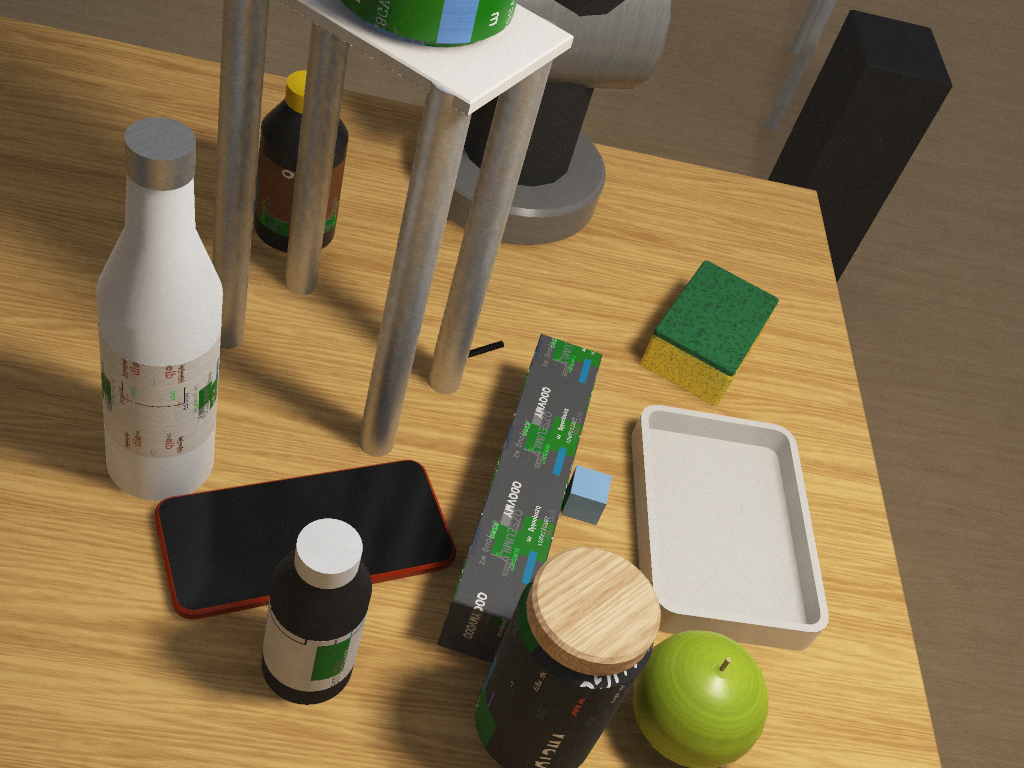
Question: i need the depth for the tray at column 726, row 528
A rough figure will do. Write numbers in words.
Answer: Seven hundred thirty millimetres

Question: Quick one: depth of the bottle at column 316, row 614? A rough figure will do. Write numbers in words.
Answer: Five hundred thirty-six millimetres

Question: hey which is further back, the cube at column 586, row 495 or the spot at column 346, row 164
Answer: The spot at column 346, row 164

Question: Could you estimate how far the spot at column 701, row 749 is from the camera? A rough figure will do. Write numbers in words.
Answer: Five hundred eighty-one millimetres

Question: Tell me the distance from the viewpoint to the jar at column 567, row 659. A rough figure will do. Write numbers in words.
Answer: Five hundred nine millimetres

